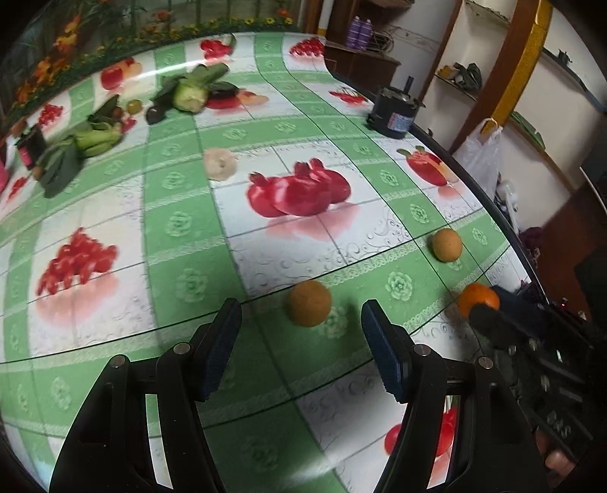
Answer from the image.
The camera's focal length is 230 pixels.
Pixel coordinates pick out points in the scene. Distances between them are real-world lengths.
Q: Distance of point (144, 195) relative to point (143, 313)?
A: about 10.1 centimetres
Q: Please report the distance between the lens and point (324, 279).
A: about 14.6 centimetres
Q: What is the depth value of point (144, 195)?
A: about 15.9 centimetres
